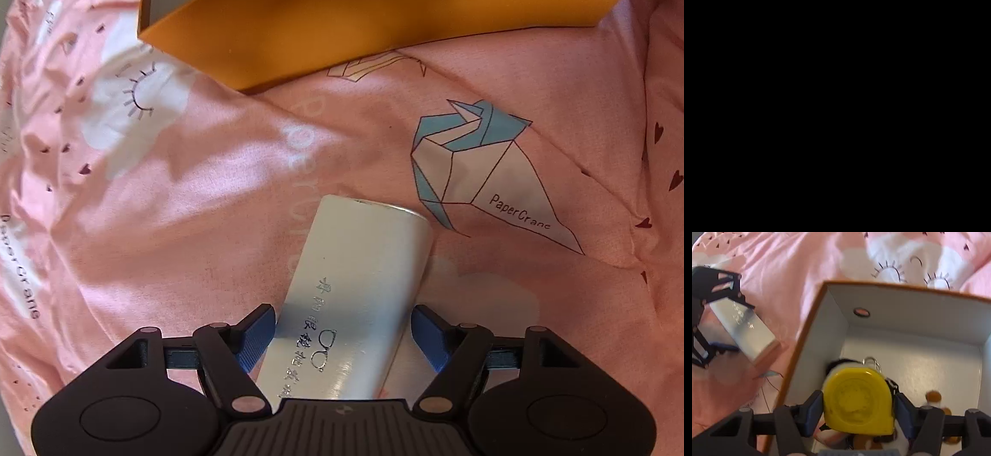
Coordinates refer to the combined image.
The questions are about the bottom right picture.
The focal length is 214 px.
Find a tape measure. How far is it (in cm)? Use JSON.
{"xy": [859, 401], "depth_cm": 14.2}
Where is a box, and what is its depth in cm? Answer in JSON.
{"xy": [920, 337], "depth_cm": 31.1}
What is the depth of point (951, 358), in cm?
28.9
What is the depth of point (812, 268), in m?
0.35
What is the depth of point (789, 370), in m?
0.21
